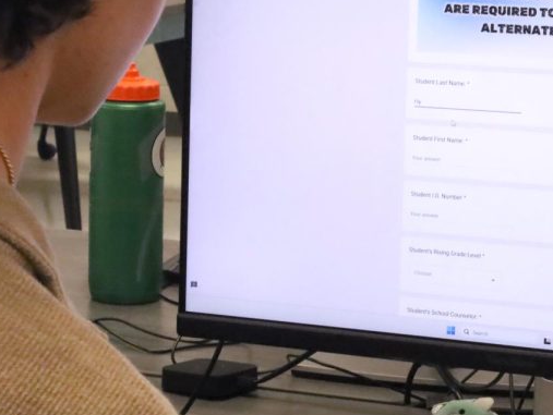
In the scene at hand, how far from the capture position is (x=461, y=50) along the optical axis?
1.16 metres

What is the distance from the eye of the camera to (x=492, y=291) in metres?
1.19

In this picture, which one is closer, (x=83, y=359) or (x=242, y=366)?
(x=83, y=359)

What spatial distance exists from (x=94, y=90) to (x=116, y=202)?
0.79 m

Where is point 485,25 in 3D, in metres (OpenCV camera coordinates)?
(0.16, -0.14, 1.15)

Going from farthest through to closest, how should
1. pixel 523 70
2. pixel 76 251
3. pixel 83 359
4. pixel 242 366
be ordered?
pixel 76 251 > pixel 242 366 > pixel 523 70 > pixel 83 359

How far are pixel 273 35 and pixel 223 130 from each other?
9 centimetres

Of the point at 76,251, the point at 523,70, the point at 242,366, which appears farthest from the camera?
the point at 76,251

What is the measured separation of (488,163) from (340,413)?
1.09ft

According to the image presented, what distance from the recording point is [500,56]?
1152mm

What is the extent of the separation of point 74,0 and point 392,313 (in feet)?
1.74

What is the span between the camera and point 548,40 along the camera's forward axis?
1139 mm

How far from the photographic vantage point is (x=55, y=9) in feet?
2.50

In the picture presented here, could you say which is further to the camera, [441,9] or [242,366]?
[242,366]

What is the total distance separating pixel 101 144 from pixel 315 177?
0.42 metres

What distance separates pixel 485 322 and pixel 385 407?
0.81 ft

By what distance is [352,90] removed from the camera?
1199 millimetres

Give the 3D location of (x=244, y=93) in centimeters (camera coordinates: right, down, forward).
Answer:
(-3, -10, 124)

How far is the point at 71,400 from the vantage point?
0.66 metres

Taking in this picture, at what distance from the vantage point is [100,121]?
62.6 inches

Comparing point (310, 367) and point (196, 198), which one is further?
point (310, 367)

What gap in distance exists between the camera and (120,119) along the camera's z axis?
62.4 inches

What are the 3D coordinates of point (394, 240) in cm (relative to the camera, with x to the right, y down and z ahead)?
(10, 3, 121)
